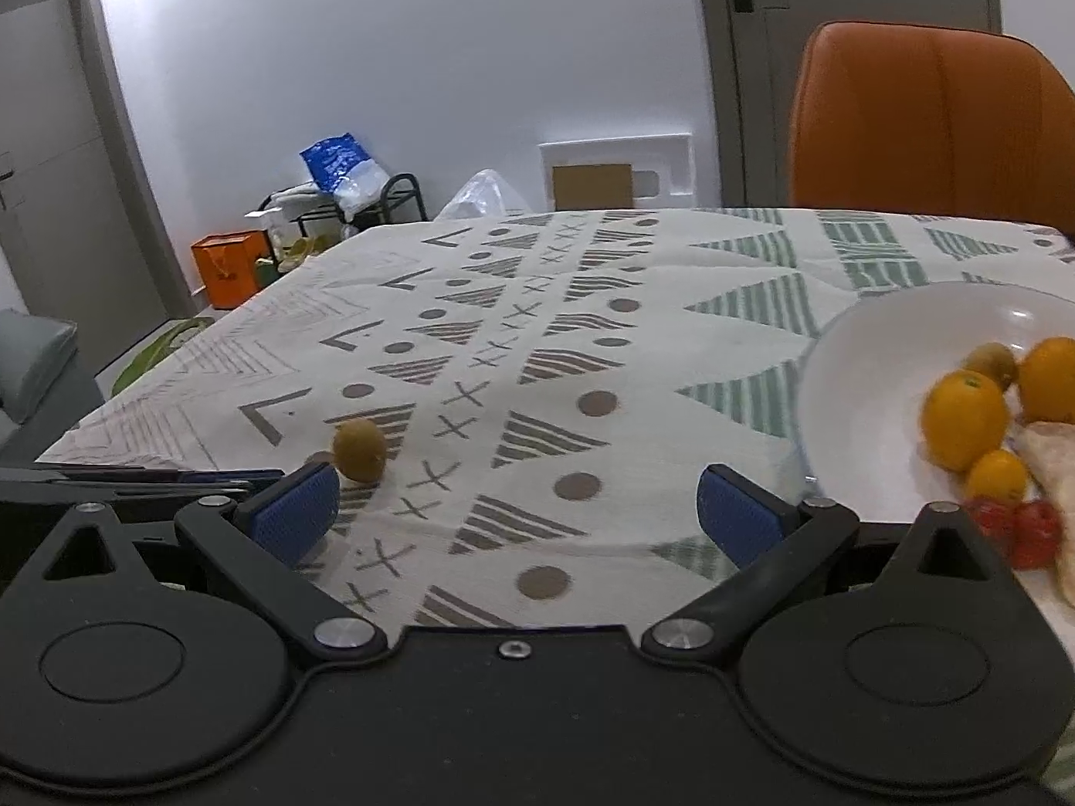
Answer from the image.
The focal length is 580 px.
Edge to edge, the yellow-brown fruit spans 2.6 centimeters.
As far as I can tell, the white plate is 21.1 centimeters from the camera.
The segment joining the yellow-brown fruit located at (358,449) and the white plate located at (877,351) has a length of 22.7 centimeters.
